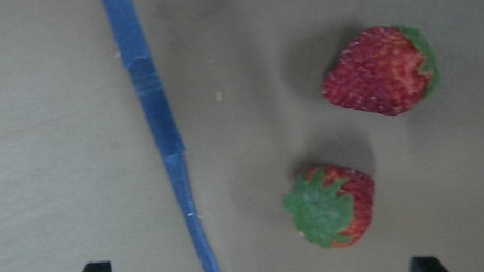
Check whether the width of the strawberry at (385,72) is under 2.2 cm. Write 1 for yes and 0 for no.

0

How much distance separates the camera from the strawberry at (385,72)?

That's 165 mm.

